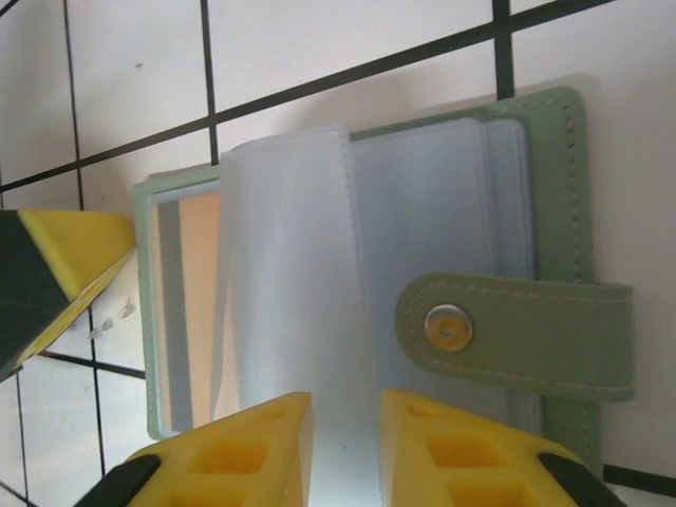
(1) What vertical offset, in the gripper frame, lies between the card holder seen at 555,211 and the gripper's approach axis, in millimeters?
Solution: up 42 mm
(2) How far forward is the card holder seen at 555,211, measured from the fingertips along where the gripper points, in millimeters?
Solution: about 14 mm
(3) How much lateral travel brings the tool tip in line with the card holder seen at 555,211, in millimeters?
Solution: right 43 mm
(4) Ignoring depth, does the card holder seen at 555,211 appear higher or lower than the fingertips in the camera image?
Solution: higher
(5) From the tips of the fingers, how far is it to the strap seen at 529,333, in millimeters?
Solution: about 42 mm
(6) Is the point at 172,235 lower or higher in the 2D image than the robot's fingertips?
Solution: higher
